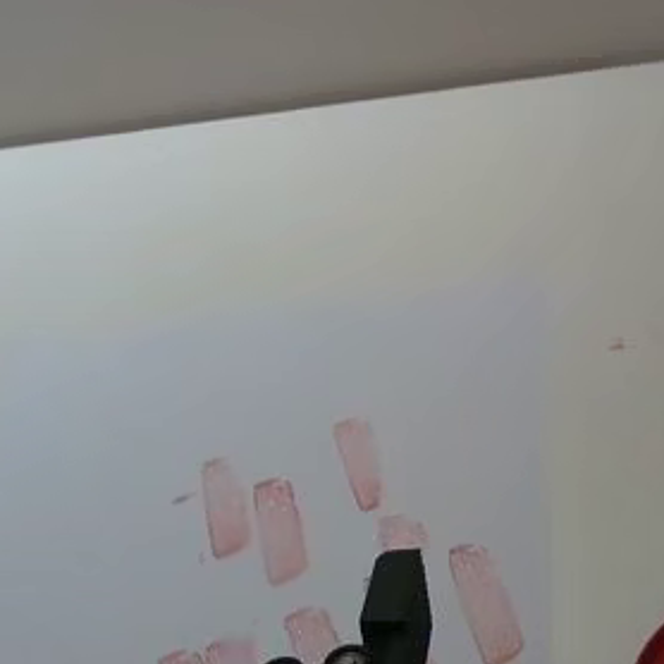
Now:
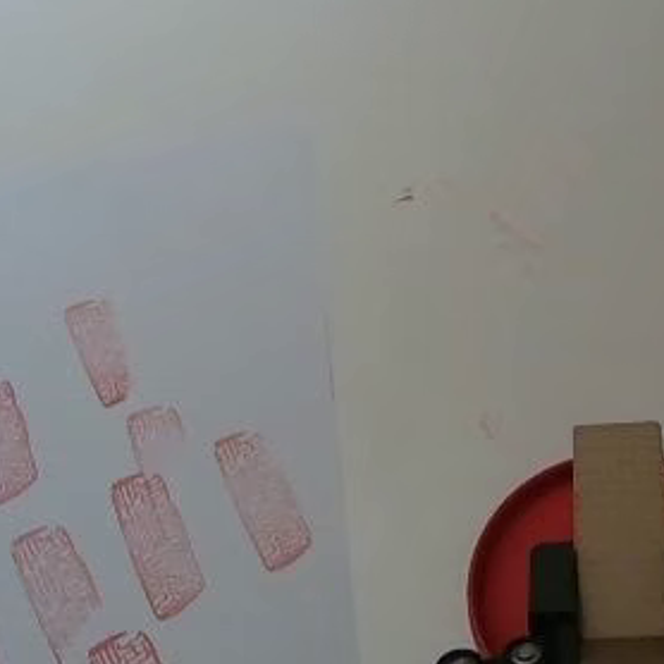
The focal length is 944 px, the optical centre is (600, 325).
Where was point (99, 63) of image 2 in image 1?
[371, 214]
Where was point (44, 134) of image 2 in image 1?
[326, 274]
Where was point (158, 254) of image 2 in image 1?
[411, 382]
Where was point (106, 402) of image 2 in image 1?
[363, 507]
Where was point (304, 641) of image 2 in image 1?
out of view
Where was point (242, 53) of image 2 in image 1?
[486, 210]
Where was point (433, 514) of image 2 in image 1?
[627, 634]
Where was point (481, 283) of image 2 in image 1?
out of view
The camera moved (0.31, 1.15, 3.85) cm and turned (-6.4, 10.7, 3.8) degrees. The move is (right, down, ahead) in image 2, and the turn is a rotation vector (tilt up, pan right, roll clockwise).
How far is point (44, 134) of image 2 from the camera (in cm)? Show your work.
Same point in image 1: (326, 274)
Lens distortion: too large to triangulate
Depth by eye ≈ 31.3 cm
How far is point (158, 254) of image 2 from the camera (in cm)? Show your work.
Same point in image 1: (411, 382)
Lens distortion: small
Without the rotation = (411, 382) rotated by (6.4, -10.7, -3.8) degrees = (219, 296)
Parallax in x = 219 − 158 = 61 px
Pixels from centre = 219 − 600 = -381 px
Depth = (focal length × move right − pixels from centre × move ahead) ÷ parallax = (944 × 0.31 − (-381) × 3.85) ÷ 61 = (292.64 − (-1466.85)) ÷ 61 = 1759.49 ÷ 61 = 28.8 cm
